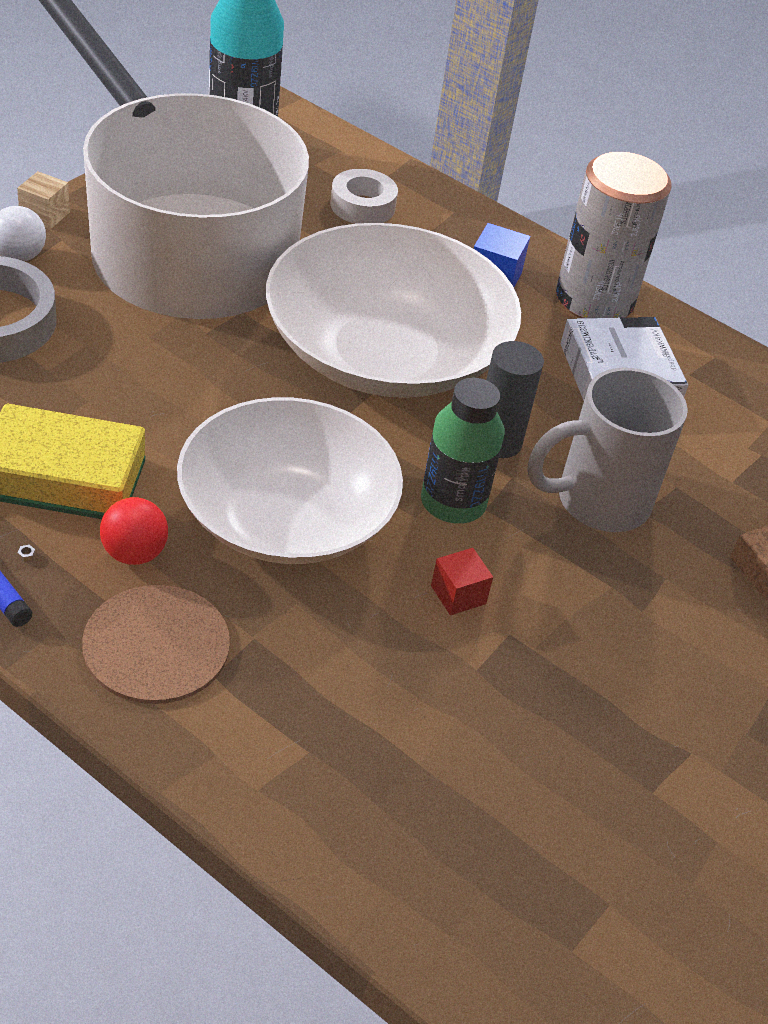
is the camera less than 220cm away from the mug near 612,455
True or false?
true
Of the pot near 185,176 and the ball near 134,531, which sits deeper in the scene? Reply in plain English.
The pot is farther.
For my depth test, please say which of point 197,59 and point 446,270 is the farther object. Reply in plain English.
point 197,59
